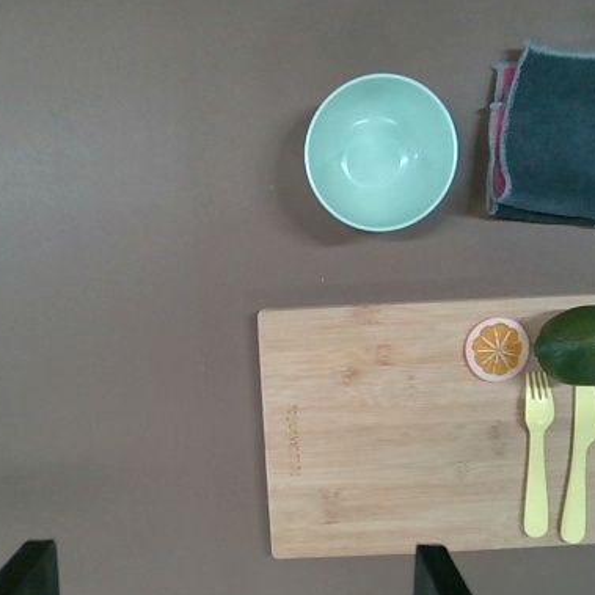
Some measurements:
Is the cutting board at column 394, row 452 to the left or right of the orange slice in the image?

left

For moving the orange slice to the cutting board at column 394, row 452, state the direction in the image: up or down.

down

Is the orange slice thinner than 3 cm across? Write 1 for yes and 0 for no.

0

